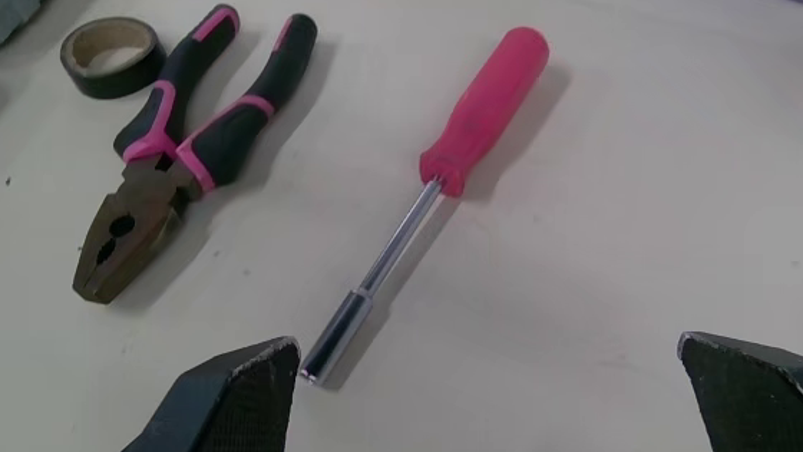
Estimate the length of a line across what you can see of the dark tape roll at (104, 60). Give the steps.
Real size ~ 4.0 cm
Edge pixels: (72, 78), (155, 33)
Apparent size = sqrt((155 - 72)**2 + (78 - 33)**2) = 94 px
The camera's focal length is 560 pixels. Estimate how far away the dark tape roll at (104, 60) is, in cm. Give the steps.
Distance = focal length * real size / apparent size = 560 * 4.0 / 94 = 23.8 cm
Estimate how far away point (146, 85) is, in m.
0.24
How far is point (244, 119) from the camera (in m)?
0.21
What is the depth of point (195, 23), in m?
0.26
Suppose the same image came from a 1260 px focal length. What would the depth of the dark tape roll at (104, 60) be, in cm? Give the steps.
Distance = focal length * real size / apparent size = 1260 * 4.0 / 94 = 53.6 cm
